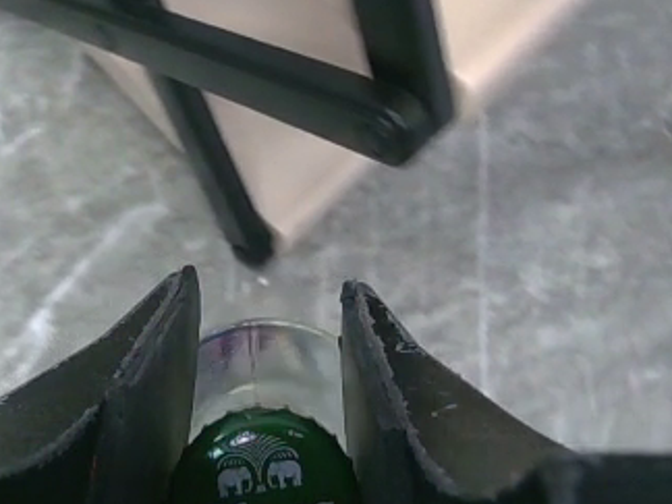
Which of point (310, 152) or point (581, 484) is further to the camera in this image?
point (310, 152)

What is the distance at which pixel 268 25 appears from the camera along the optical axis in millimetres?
466

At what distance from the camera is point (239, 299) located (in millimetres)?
450

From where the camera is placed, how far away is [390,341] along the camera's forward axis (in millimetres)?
112

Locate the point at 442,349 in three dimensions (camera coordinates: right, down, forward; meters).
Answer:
(0.063, 0.057, 0.488)

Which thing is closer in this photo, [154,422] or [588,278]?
[154,422]

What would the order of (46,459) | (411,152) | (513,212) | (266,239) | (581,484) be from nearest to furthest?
(581,484), (46,459), (411,152), (266,239), (513,212)

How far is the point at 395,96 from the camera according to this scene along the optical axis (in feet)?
0.806

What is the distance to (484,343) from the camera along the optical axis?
0.499m

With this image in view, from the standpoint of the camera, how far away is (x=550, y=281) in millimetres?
527

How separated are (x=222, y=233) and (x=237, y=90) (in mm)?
173

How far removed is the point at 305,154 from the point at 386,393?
36.8 centimetres

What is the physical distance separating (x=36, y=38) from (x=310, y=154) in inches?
6.54

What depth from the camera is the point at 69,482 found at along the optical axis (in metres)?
0.063

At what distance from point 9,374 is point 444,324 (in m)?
0.245

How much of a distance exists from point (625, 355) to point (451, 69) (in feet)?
1.131

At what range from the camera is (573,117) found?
0.565 meters

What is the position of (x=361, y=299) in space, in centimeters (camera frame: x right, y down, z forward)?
(0.4, 0.7, 12.8)

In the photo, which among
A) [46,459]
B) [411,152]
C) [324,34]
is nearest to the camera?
[46,459]

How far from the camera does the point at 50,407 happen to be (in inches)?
3.40

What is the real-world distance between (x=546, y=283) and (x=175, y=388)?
0.442 meters

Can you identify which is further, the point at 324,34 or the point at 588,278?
the point at 588,278

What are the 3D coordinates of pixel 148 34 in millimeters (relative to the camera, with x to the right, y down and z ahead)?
(-74, -85, 311)
